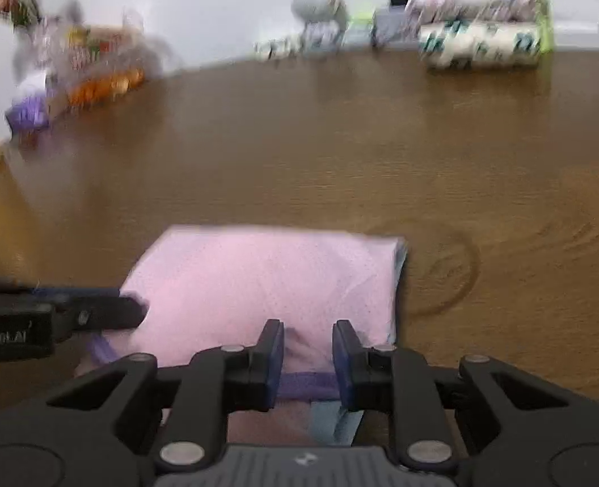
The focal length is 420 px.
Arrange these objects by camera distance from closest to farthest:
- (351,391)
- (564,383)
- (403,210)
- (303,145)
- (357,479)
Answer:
(357,479) → (351,391) → (564,383) → (403,210) → (303,145)

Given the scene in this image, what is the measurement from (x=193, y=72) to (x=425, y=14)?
0.518m

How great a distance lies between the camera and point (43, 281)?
297mm

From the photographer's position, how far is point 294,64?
633mm

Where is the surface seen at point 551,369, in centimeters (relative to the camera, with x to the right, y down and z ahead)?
(10.5, 5.4, 15.0)

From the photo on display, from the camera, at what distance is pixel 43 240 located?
356mm

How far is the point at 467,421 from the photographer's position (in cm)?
7.7

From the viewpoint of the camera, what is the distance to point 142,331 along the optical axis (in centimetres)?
20.2

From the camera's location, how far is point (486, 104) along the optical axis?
1.206ft

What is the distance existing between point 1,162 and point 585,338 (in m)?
0.931

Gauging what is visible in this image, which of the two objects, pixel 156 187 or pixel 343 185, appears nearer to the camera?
pixel 343 185

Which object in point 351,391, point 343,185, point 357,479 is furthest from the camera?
point 343,185

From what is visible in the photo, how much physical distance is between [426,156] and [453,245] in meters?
0.109

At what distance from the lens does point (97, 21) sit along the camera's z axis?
0.846 m

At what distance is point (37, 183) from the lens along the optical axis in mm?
502

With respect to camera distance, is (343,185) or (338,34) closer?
(343,185)

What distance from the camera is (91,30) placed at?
73.4 centimetres

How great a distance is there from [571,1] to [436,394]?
2.311ft

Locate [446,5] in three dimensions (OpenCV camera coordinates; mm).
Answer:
(166, -270, 408)

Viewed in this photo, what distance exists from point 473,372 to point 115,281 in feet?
0.833

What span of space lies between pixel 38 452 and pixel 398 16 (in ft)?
2.233

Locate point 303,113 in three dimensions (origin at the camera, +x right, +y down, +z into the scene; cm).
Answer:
(0.4, -14.0, 44.2)

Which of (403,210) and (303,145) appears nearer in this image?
(403,210)
